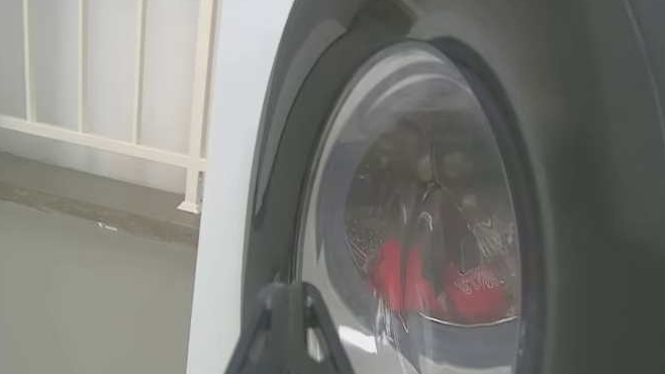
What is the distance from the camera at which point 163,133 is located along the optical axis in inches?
54.61

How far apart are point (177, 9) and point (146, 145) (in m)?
0.374

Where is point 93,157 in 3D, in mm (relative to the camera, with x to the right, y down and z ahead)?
(-730, -92, 1475)

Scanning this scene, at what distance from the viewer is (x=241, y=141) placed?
509 millimetres

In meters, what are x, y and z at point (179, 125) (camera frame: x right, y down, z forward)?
(-0.427, -0.168, 1.379)

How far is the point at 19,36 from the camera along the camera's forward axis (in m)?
1.331

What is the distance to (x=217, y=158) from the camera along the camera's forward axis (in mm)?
521

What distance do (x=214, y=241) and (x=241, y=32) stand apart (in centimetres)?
22.1

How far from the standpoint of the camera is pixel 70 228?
125.6 cm

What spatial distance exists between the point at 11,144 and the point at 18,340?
2.968ft

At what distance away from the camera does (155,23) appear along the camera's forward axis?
4.261ft

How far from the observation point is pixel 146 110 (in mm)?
1371

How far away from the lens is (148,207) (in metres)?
1.357

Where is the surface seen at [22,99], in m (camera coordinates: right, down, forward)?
(-0.893, -0.255, 1.386)

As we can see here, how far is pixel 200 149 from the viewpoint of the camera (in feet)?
4.520
